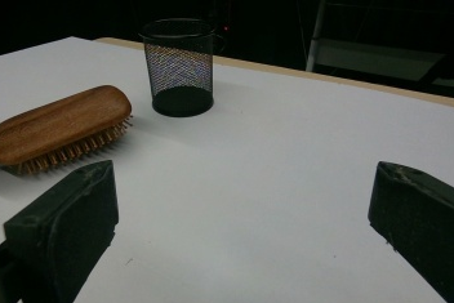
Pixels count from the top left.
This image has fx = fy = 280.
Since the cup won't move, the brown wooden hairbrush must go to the right in the image to meet it.
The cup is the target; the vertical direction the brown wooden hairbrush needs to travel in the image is up.
